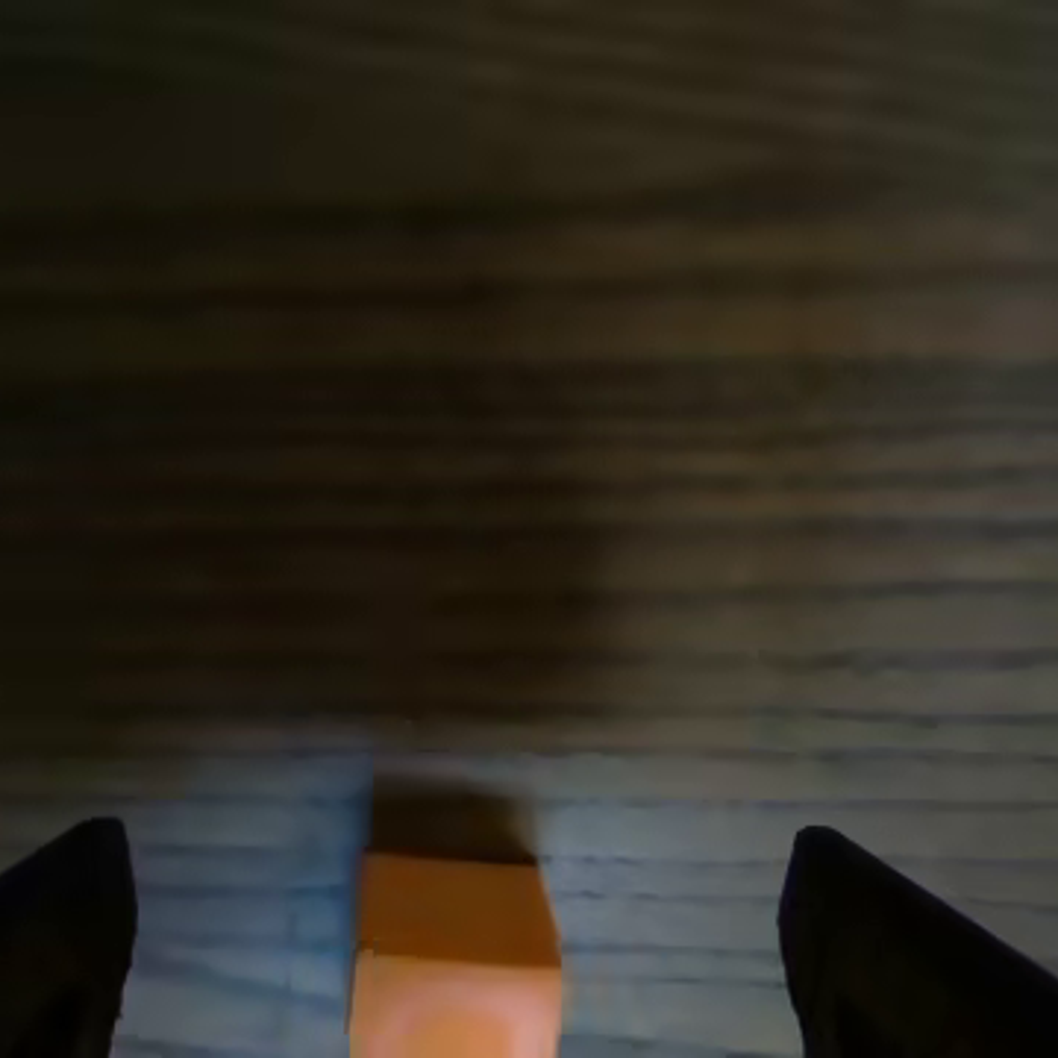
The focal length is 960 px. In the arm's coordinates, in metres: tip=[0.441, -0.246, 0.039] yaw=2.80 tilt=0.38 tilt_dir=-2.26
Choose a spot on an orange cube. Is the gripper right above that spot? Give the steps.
Orange cube: pixel (459, 956)
Spot straight below the gripper: (426, 733)
Gap right in the picture ≈ 0.003 m
Gap up in the picture ≈ -0.021 m
Picture right, in the arm's axes = (cos(yaw), sin(yaw)) = (cos(2.80), sin(2.80)) = (-0.942, 0.335)
Picture up, in the arm's axes = (-sin(yaw), cos(yaw)) = (-0.335, -0.942)
Move = gap right × picture right + gap up × picture up = 0.003 × (-0.942, 0.335) + (-0.021) × (-0.335, -0.942) = (0.004, 0.021) m
Target = tip + move = (0.441, -0.246) + (0.004, 0.021) = (0.445, -0.225) m
Length of the move = √(0.004² + 0.021²) = 0.021 m
Lined up (within 0.02 m)? 0.021 ≥ 0.02, so no
